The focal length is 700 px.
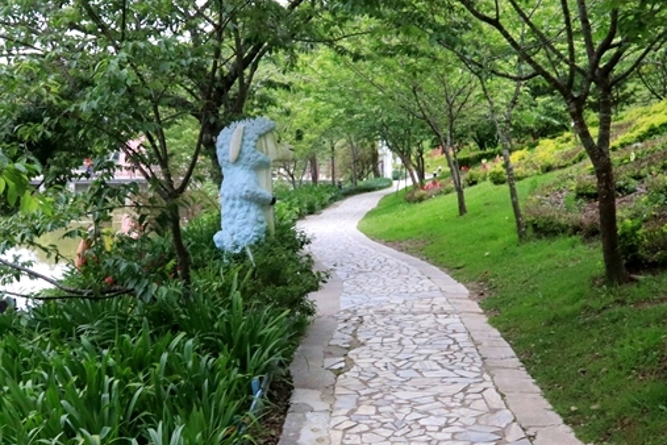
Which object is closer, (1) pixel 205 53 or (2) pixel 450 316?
(1) pixel 205 53

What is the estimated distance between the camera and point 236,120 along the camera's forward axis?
819cm

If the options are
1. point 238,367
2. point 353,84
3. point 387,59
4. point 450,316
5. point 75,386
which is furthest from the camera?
point 353,84

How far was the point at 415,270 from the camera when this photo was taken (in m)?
11.0

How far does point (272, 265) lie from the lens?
7075 mm

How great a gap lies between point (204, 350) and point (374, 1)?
3.43 meters

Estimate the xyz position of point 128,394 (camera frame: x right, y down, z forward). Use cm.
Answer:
(-112, 93, 390)

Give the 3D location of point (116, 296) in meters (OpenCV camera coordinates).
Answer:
(-1.69, 0.57, 5.50)

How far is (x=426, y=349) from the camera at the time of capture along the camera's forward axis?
6.38 meters

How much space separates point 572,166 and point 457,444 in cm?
1231

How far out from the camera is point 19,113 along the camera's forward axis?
16.9ft

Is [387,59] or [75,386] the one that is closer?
[75,386]

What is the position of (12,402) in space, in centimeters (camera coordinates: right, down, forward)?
(-160, 89, 357)

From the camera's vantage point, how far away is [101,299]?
17.9 feet

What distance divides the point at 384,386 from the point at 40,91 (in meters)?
3.27

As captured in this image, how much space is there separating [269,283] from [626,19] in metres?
3.96

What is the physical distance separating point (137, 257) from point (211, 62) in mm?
2512

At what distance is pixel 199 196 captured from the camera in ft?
22.2

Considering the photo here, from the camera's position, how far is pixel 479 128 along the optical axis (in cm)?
2193

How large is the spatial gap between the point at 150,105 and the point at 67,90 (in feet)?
2.18

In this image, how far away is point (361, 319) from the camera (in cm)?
772

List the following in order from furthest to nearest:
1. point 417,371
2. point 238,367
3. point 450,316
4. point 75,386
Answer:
point 450,316, point 417,371, point 238,367, point 75,386

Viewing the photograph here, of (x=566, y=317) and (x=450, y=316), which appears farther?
(x=450, y=316)
